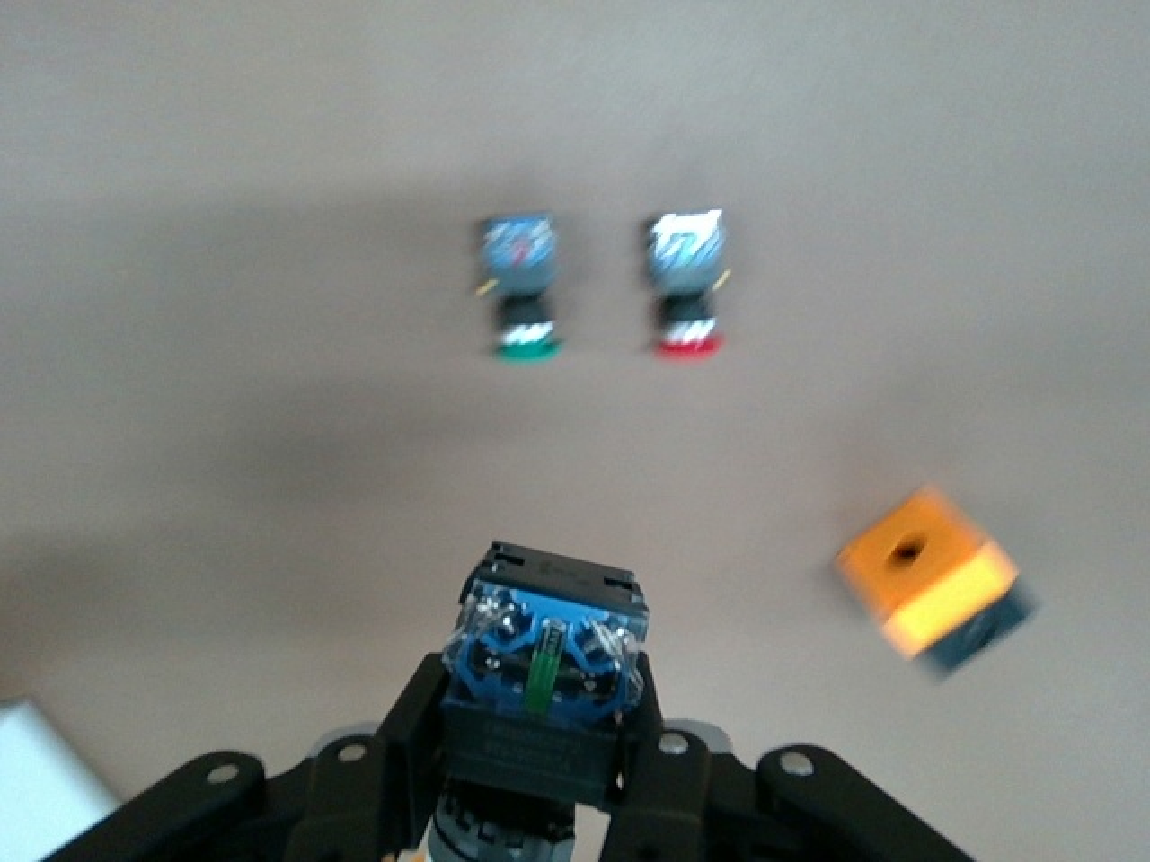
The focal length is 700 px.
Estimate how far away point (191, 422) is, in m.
0.421
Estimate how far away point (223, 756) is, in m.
0.110
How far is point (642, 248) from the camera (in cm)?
39.3
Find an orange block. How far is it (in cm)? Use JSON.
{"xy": [926, 582], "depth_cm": 40.9}
